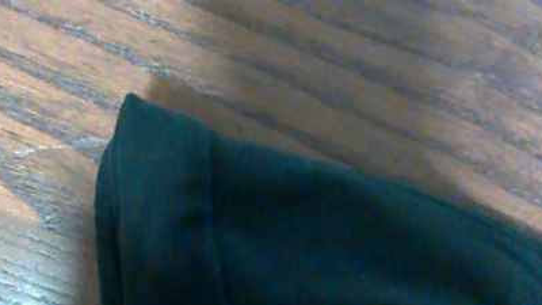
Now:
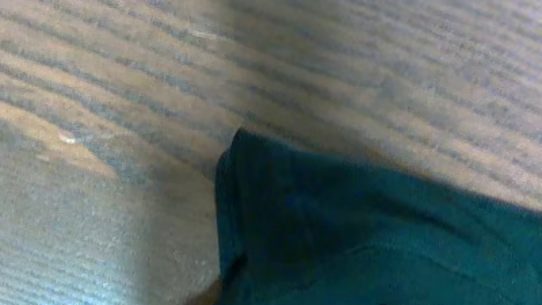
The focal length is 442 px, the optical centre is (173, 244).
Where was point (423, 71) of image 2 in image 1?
out of view
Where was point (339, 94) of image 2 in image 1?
[421, 82]
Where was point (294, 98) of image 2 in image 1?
[344, 88]
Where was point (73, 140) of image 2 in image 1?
out of view
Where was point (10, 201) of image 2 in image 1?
out of view
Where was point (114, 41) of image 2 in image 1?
out of view
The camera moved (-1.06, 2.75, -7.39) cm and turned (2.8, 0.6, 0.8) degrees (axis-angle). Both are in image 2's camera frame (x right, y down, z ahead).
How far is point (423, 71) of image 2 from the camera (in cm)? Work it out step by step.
Same point in image 1: out of view, so can't triangulate
Estimated depth ≈ 18.2 cm
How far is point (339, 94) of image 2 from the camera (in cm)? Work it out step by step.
Same point in image 1: (421, 82)
Lens distortion: small
Corrected for the turn = (421, 82) rotated by (-2.8, -0.6, -0.8) degrees = (409, 104)
Parallax in x = 409 - 339 = 70 px
Pixels from centre = 409 - 173 = 236 px
Depth = (focal length * move right - pixels from centre * move ahead) / parallax = (442 * (-1.06) - 236 * (-7.39)) / 70 = (-468.52 - (-1744.04)) / 70 = 1275.52 / 70 = 18.2 cm
